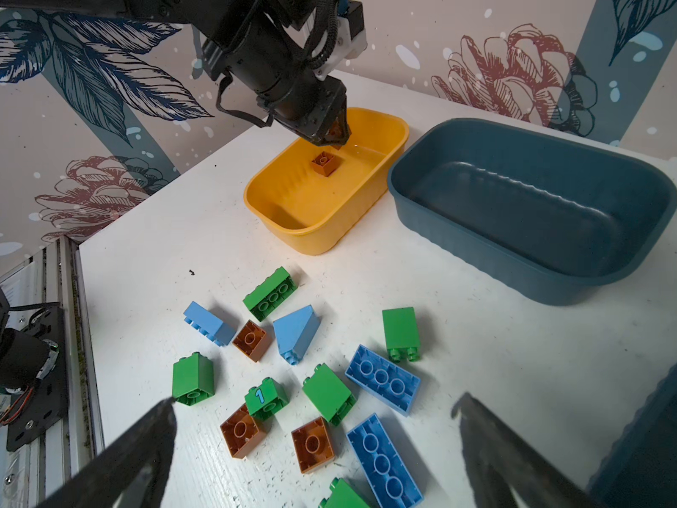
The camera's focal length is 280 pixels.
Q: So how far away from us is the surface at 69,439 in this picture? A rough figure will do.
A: 33 centimetres
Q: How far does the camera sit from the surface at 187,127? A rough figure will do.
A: 64 centimetres
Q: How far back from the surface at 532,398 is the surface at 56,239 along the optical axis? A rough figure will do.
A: 31 centimetres
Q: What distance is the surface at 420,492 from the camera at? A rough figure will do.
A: 22 centimetres
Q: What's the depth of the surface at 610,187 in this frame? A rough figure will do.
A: 32 centimetres
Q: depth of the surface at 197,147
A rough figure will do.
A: 67 centimetres
